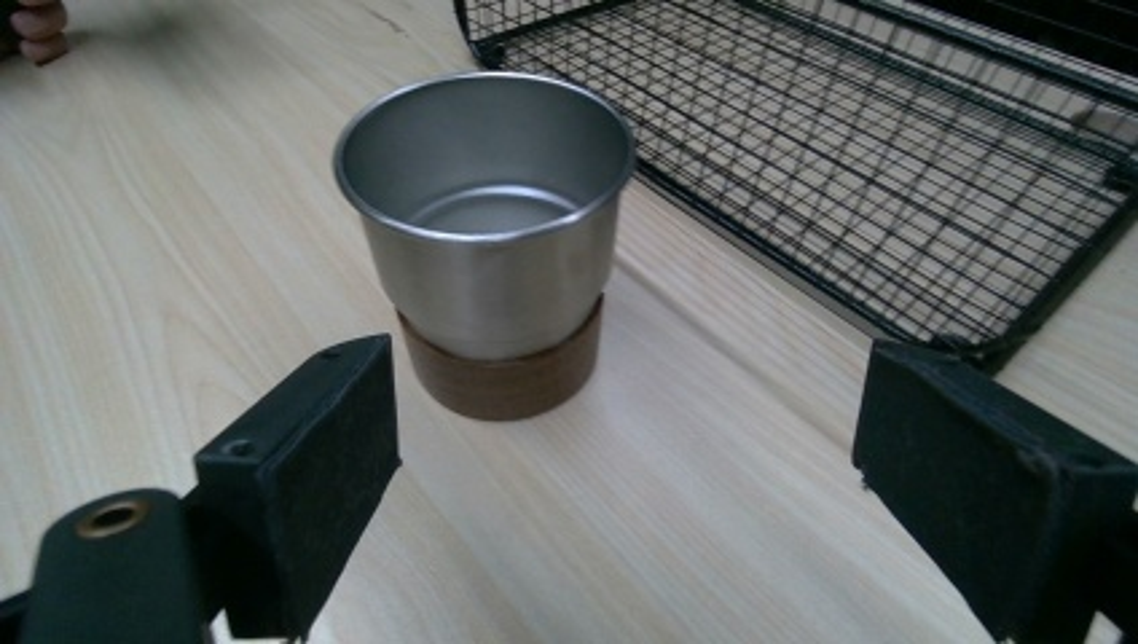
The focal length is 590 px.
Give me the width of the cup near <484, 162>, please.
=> 6.8cm
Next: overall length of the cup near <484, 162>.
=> 10.5cm
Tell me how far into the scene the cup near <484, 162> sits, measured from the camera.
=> 19.8cm
